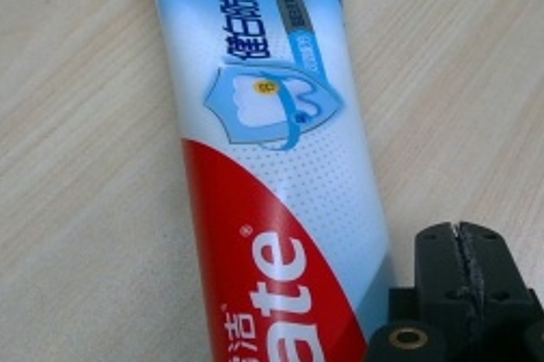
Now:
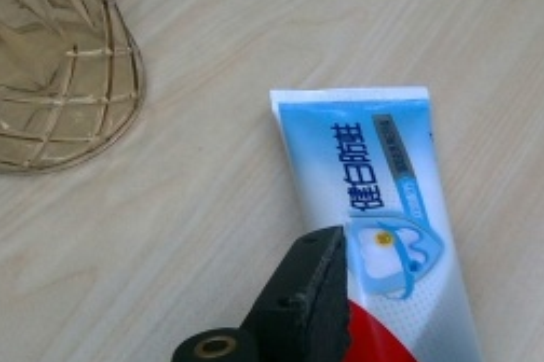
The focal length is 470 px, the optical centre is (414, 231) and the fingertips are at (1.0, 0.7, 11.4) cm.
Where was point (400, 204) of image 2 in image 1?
[291, 56]
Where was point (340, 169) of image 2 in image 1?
[220, 18]
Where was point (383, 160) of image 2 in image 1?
[276, 16]
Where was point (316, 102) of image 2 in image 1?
out of view
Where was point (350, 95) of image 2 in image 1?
out of view
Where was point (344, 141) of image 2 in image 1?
out of view
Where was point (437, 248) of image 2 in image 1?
[334, 104]
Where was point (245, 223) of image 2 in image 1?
[105, 86]
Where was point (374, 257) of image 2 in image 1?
[251, 104]
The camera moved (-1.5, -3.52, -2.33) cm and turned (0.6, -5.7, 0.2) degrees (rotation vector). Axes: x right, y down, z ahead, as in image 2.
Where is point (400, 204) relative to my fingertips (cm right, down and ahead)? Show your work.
Same point in image 1: (291, 56)
Lens distortion: small
Without the rotation = (291, 56) rotated by (-0.6, 5.7, -0.2) degrees = (340, 65)
Shift in y = 65 - 204 = -139 px
Pixels from centre = 65 - 231 = -166 px
Depth = (focal length * move down - pixels from centre * move ahead) / shift = (470 * (-3.52) - (-166) * (-2.33)) / (-139) = (-1654.4 - 386.78) / (-139) = -2041.18 / (-139) = 14.7 cm
Right of the camera = (x - centre x) * depth / focal length = (400 - 414) * 14.7 / 470 = -0.4 cm
Down from the camera = (y - centre y) * depth / focal length = (204 - 231) * 14.7 / 470 = -0.8 cm
Offset = (right, down, depth) - fingertips = (-0.4, -0.8, 14.7) - (1.0, 0.7, 11.4) = (-1.4, -1.5, 3.3) cm
Is that point where the fingertips would close? no
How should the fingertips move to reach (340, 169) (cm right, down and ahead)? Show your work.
Same point in image 1: (220, 18)
Lens distortion: small
Without the rotation = (220, 18) rotated by (-0.6, 5.7, -0.2) degrees = (273, 32)
Shift in y = 32 - 169 = -137 px
Pixels from centre = 32 - 231 = -199 px
Depth = (focal length * move down - pixels from centre * move ahead) / shift = (470 * (-3.52) - (-199) * (-2.33)) / (-137) = (-1654.4 - 463.67) / (-137) = -2118.07 / (-137) = 15.5 cm
Right of the camera = (x - centre x) * depth / focal length = (340 - 414) * 15.5 / 470 = -2.4 cm
Down from the camera = (y - centre y) * depth / focal length = (169 - 231) * 15.5 / 470 = -2.0 cm
Offset = (right, down, depth) - fingertips = (-2.4, -2.0, 15.5) - (1.0, 0.7, 11.4) = (-3.4, -2.7, 4.1) cm
Is that point where the fingertips would close? no
